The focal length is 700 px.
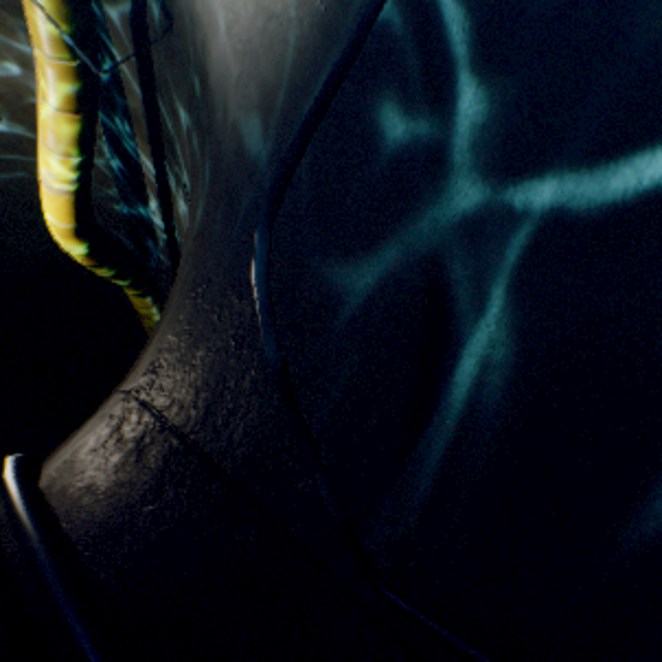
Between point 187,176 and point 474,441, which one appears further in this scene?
point 187,176

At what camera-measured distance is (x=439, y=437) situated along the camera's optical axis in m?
1.85

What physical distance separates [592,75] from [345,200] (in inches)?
36.2

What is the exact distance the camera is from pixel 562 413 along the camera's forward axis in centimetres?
161

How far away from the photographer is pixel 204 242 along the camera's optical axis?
3.44 metres

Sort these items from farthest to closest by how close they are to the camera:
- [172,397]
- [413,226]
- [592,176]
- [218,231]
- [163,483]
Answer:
[218,231]
[172,397]
[163,483]
[413,226]
[592,176]

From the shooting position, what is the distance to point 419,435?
1896 mm

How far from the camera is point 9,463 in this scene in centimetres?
317

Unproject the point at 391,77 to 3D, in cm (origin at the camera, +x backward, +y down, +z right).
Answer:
(-236, -78, 20)

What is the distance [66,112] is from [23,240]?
507 centimetres

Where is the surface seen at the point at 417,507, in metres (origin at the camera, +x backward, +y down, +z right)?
(-1.79, 0.47, 0.23)

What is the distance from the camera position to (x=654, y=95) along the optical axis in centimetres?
162

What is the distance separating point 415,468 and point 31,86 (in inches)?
254

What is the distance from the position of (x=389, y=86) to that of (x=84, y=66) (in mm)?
3581

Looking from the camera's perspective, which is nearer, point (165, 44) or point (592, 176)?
point (592, 176)

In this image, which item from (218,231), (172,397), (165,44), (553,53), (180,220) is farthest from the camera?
(180,220)

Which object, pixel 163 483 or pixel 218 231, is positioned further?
pixel 218 231

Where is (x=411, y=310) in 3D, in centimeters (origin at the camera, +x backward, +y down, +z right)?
(-210, -5, 24)

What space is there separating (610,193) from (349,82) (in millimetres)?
1148

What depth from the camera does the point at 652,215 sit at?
1.58 meters

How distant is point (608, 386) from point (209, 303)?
186 centimetres

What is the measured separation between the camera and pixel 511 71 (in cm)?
197

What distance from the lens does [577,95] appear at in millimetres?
1797
